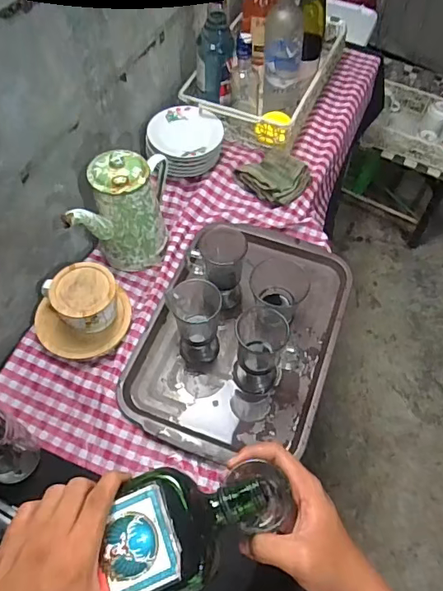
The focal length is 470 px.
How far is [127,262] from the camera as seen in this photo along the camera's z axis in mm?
870

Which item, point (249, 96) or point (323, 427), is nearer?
point (249, 96)

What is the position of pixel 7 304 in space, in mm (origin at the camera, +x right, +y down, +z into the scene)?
(-352, 16, 778)

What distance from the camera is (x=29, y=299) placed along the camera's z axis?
0.82 meters

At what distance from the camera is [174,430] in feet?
2.37

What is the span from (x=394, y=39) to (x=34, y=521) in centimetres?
205.6

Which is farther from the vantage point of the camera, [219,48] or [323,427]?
[323,427]

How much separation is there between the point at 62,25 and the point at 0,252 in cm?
33.5

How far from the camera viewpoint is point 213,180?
97.3cm

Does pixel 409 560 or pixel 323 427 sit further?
pixel 323 427

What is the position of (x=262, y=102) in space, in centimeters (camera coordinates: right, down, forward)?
(8.9, -42.3, 103.5)

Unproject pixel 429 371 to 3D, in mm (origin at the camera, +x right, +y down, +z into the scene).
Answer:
(701, 257, 1594)

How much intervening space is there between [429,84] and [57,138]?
4.680 feet

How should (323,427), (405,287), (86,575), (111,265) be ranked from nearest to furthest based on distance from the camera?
(86,575), (111,265), (323,427), (405,287)

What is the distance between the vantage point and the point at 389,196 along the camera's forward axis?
1.91 m

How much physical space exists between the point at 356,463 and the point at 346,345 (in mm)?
393

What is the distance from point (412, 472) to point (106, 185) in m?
1.22

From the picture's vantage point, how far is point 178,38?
39.09 inches

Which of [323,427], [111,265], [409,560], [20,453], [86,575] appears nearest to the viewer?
[86,575]

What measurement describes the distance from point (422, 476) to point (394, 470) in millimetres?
80

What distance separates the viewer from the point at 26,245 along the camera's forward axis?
768 millimetres

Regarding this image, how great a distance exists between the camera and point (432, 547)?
130.5 cm

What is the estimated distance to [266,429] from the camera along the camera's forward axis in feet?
2.41
